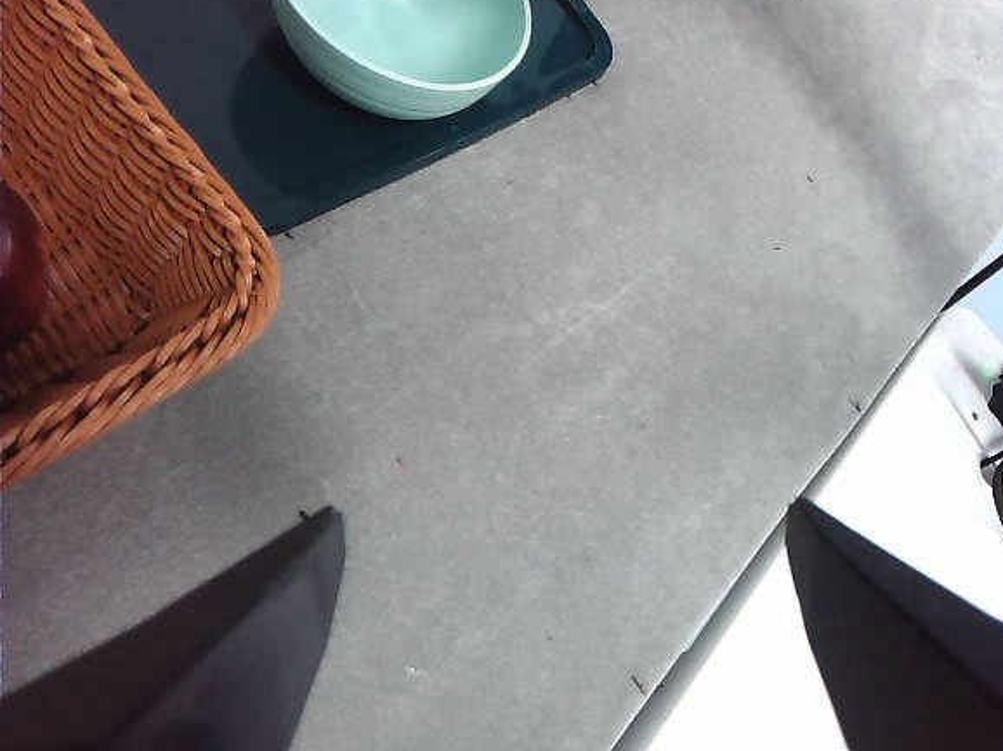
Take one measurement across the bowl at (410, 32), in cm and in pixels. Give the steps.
Actual size: about 11.7 cm
Edges: (278, 19), (530, 19)
Size in the image = 530 - 278 = 252 px
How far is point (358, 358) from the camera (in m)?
0.34
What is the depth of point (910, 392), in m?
0.50
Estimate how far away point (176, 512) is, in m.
0.29
